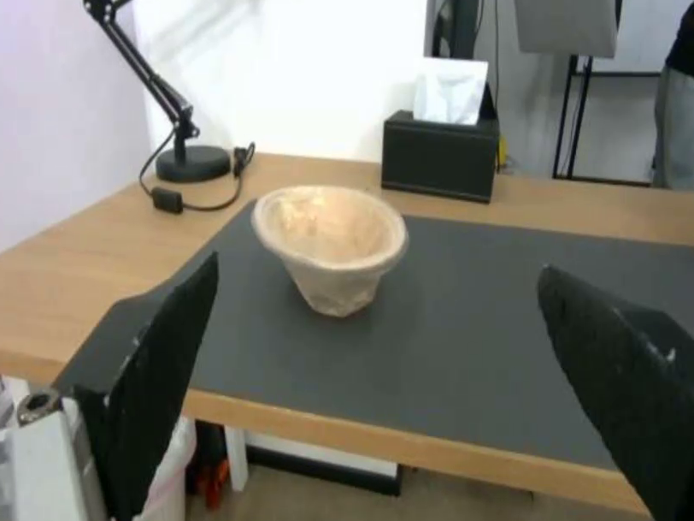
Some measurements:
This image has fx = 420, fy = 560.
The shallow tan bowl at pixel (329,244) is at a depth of 516 mm.
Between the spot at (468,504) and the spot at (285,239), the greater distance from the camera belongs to the spot at (468,504).
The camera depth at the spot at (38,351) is 397 mm.
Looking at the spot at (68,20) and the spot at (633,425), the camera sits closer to the spot at (633,425).
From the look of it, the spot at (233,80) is 957 mm from the camera.
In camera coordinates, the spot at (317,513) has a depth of 1204 mm.
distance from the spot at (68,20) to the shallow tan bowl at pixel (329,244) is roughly 768 mm
